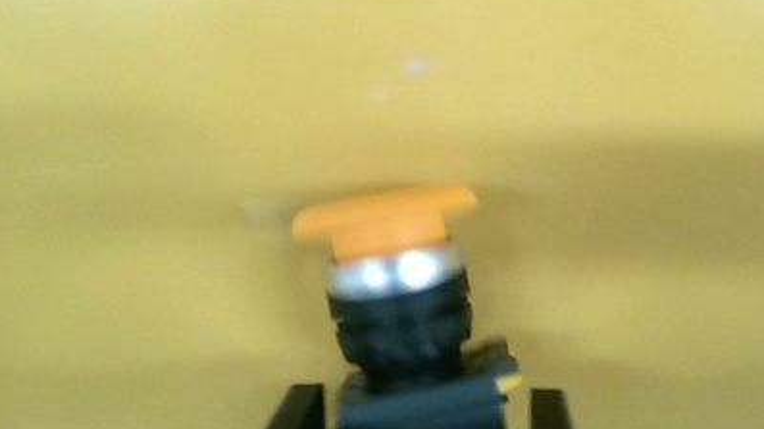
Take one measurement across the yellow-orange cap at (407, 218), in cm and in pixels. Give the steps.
Physical size ~ 4.0 cm
Opposite edges: (301, 240), (476, 205)
Size in the image = sqrt((476 - 301)**2 + (240 - 205)**2) = 178 px
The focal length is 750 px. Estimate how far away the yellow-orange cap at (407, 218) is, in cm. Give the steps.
Depth = focal length * physical size / size in the image = 750 * 4.0 / 178 = 16.9 cm
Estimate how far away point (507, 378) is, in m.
0.16
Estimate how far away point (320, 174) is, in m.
0.17
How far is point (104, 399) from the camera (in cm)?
18.0
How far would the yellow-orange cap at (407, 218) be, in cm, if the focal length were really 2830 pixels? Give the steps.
Depth = focal length * physical size / size in the image = 2830 * 4.0 / 178 = 63.6 cm
